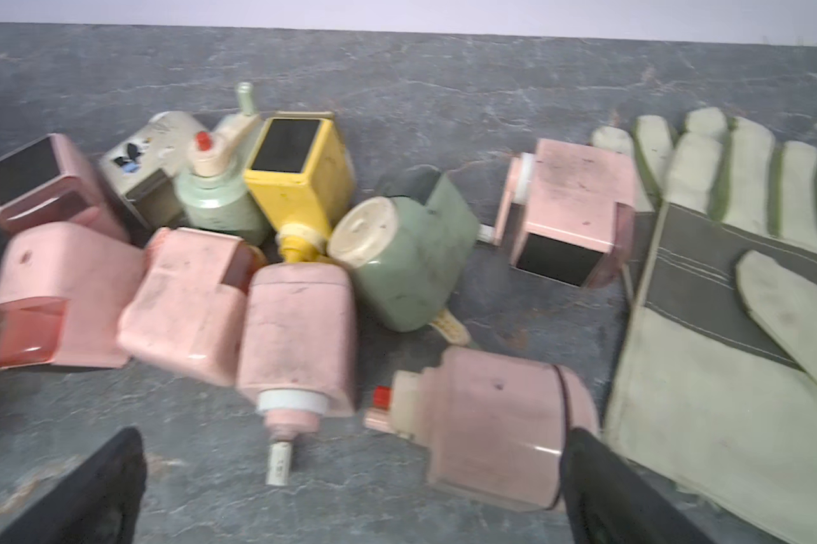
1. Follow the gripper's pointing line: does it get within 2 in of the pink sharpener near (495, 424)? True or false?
false
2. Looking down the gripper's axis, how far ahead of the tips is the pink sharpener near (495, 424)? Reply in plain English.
The forward distance from the fingertips along the gripper's pointing direction to the pink sharpener near (495, 424) is 2.4 in.
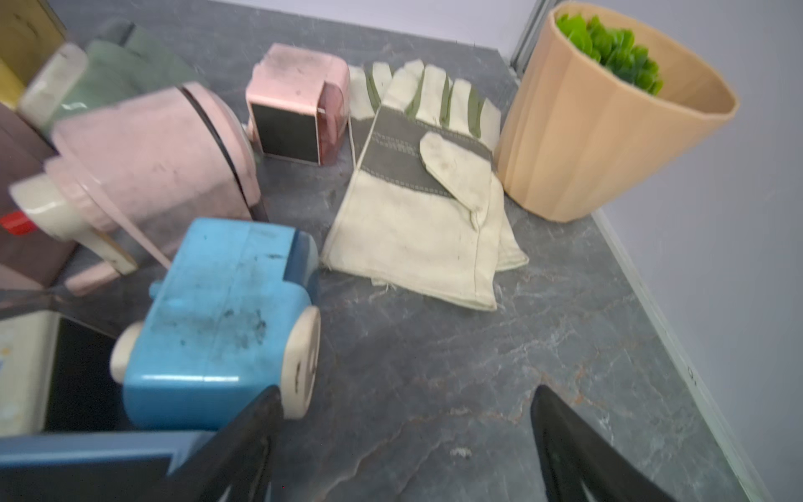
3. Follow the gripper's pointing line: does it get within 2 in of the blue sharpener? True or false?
false
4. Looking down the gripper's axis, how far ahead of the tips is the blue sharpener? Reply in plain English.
The forward distance from the fingertips along the gripper's pointing direction to the blue sharpener is 1.1 in.
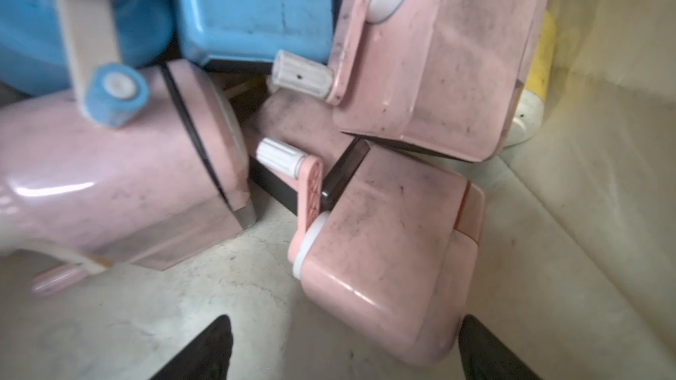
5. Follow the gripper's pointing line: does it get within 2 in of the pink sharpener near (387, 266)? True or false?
true
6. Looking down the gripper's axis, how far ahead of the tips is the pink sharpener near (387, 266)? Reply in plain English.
The forward distance from the fingertips along the gripper's pointing direction to the pink sharpener near (387, 266) is 0.4 in.
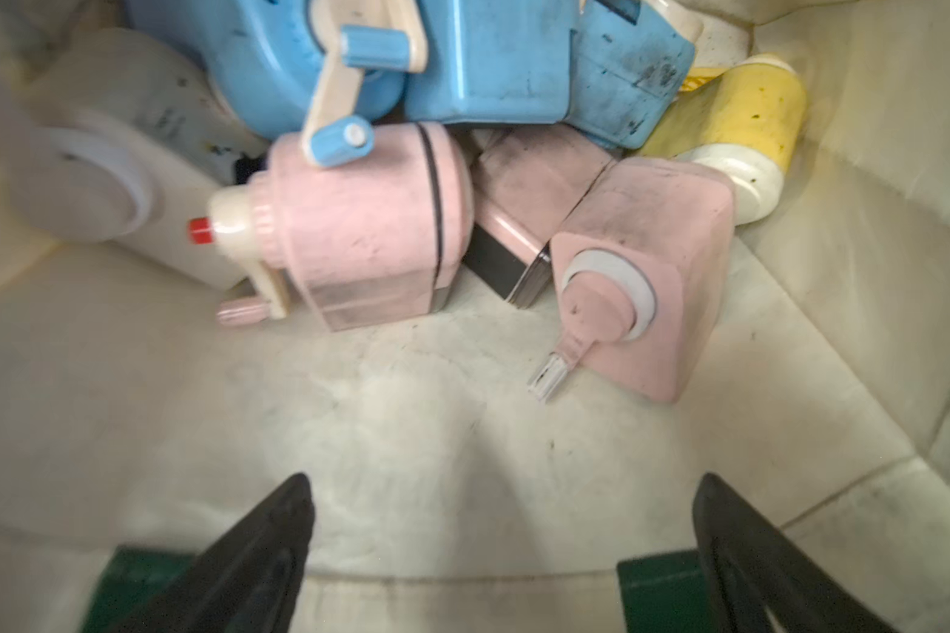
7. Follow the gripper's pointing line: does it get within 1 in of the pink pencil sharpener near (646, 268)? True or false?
false
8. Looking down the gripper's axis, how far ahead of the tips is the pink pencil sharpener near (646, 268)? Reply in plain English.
The forward distance from the fingertips along the gripper's pointing direction to the pink pencil sharpener near (646, 268) is 2.5 in.
